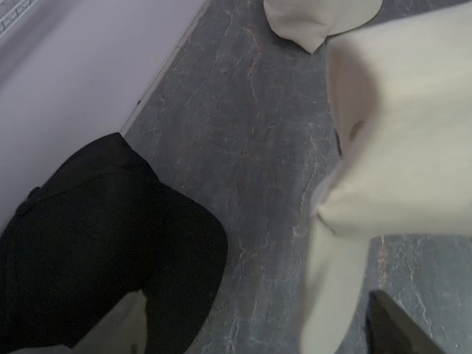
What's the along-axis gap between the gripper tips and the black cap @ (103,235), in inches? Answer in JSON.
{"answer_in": 6.0}

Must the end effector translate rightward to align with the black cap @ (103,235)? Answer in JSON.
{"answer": false}

